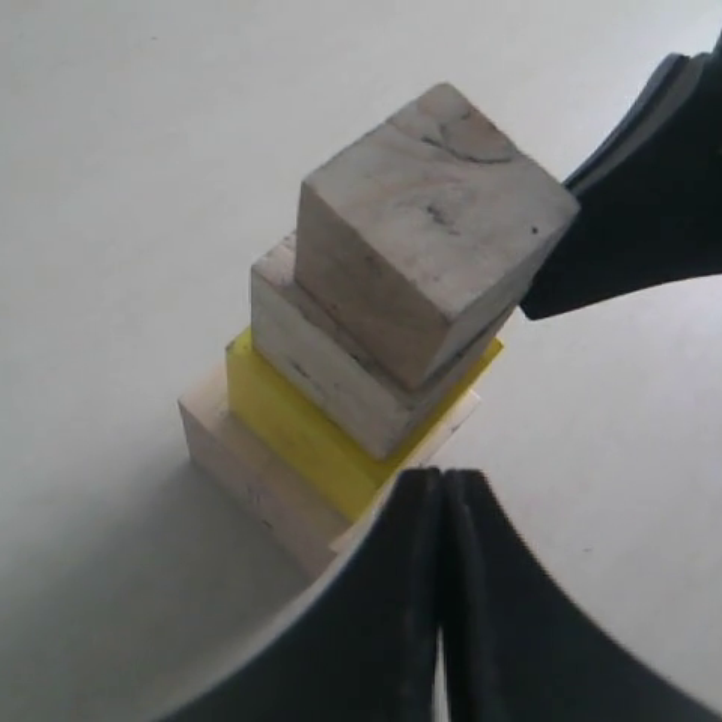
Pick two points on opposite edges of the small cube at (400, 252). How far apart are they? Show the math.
True size ≈ 5.4 cm
Edges: (336, 318), (509, 140)
Apparent size = √((509 − 336)² + (318 − 140)²) = 248 px
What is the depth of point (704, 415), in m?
0.407
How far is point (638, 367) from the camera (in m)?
0.410
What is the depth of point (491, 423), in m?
0.375
